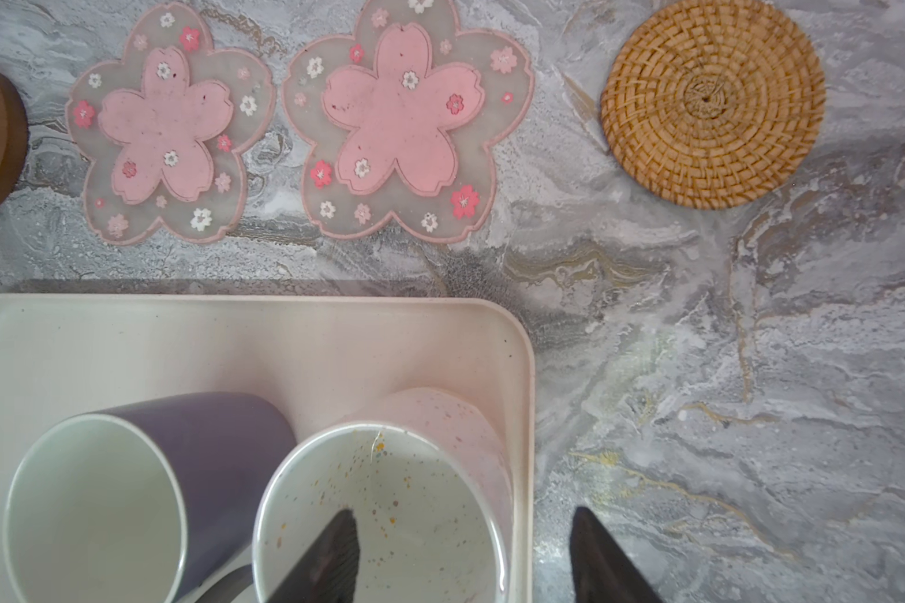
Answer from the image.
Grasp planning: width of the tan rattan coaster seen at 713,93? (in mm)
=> Maybe 107 millimetres.
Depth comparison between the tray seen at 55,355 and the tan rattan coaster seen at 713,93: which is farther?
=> It would be the tray.
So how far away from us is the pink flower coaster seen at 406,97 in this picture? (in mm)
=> Roughly 233 millimetres.
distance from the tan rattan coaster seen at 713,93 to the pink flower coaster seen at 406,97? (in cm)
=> approx 16.9 centimetres
